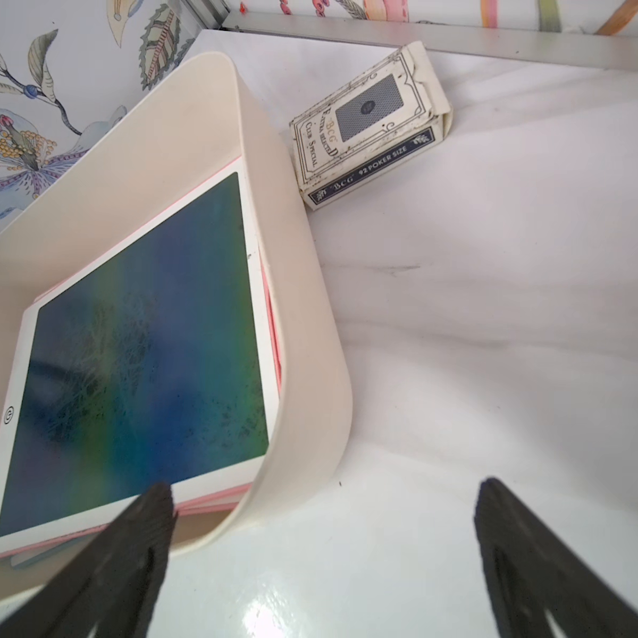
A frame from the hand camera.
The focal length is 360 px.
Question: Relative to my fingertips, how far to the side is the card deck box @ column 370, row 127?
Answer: Right 28 millimetres

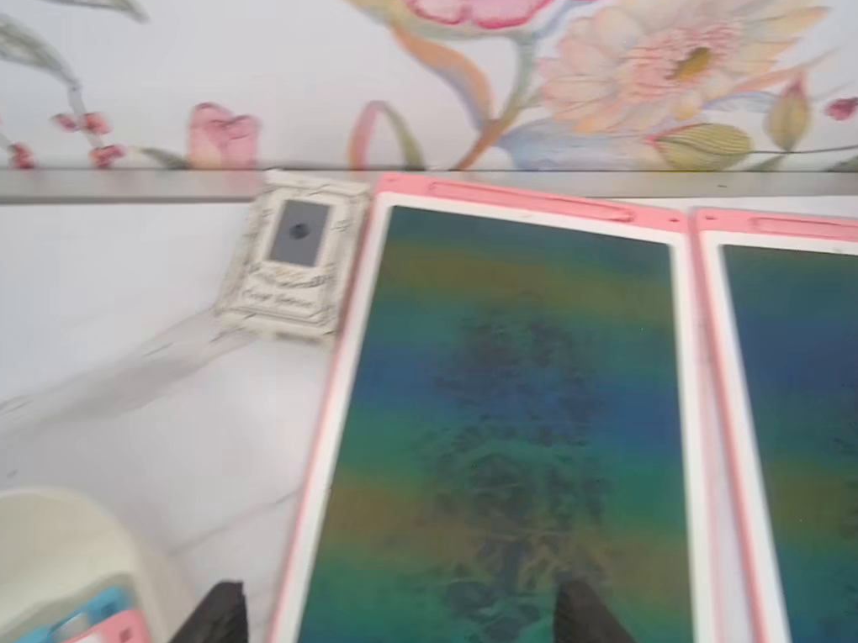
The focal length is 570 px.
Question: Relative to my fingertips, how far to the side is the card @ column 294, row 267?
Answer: Left 59 millimetres

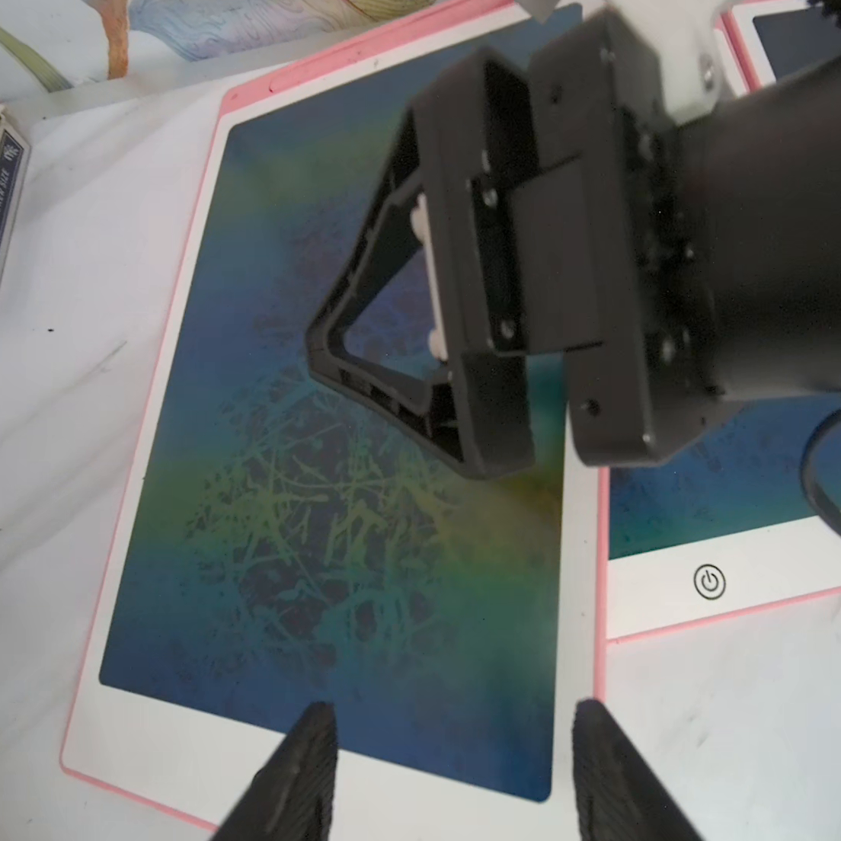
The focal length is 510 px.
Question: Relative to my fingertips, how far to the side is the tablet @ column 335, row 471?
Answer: Left 39 millimetres

